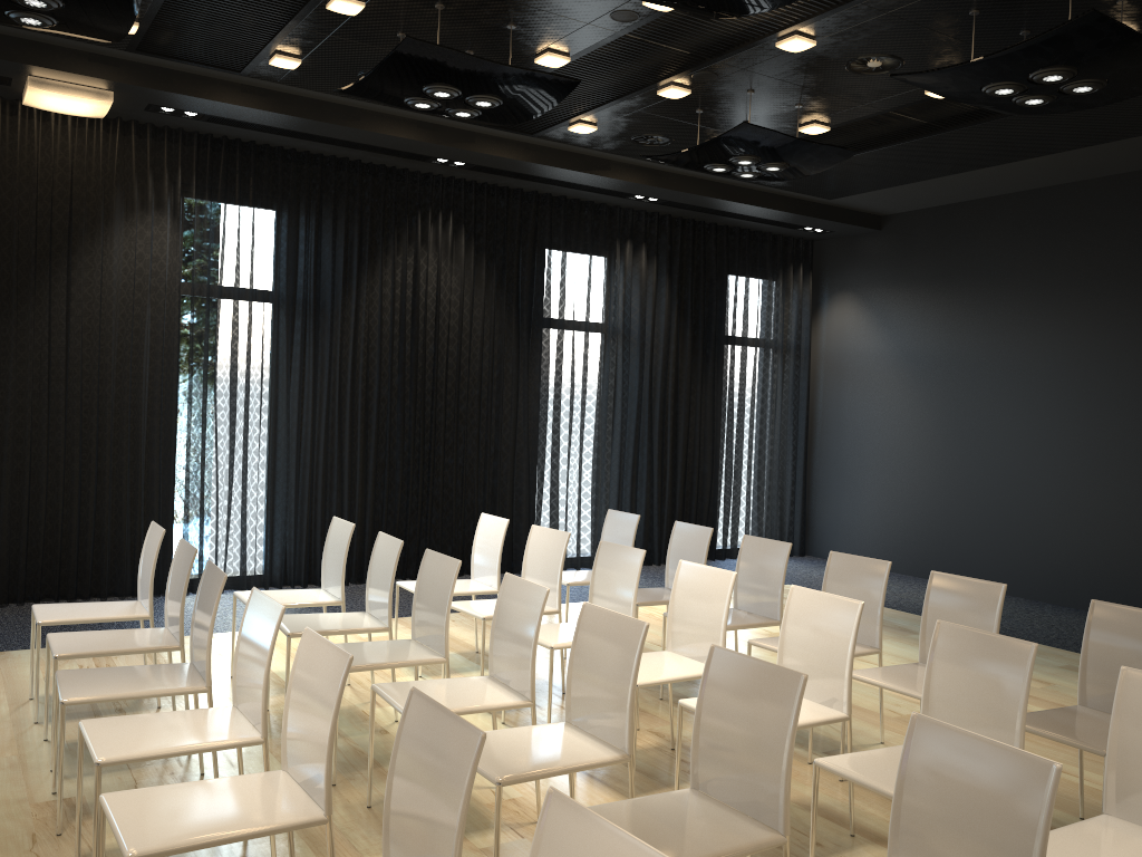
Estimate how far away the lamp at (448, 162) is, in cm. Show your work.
Edge pixels: (433, 160), (465, 165)
Actual size ~ 27.3 cm
Size in pixels = sqrt((465 - 433)**2 + (165 - 160)**2) = 32 px
Focal length ~ 990 px
Depth = focal length * actual size / size in pixels = 990 * 27.3 / 32 = 844.6 cm
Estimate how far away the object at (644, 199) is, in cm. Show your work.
Edge pixels: (630, 196), (659, 201)
Actual size ~ 27.4 cm
Size in pixels = sqrt((659 - 630)**2 + (201 - 196)**2) = 29 px
Depth = focal length * actual size / size in pixels = 990 * 27.4 / 29 = 935.4 cm
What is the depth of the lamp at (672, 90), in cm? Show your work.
Edge pixels: (657, 90), (691, 92)
Actual size ~ 22.3 cm
Size in pixels = sqrt((691 - 657)**2 + (92 - 90)**2) = 34 px
Depth = focal length * actual size / size in pixels = 990 * 22.3 / 34 = 649.3 cm
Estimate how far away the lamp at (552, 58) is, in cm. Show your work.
Edge pixels: (537, 55), (568, 63)
Actual size ~ 19.0 cm
Size in pixels = sqrt((568 - 537)**2 + (63 - 55)**2) = 32 px
Depth = focal length * actual size / size in pixels = 990 * 19.0 / 32 = 587.8 cm
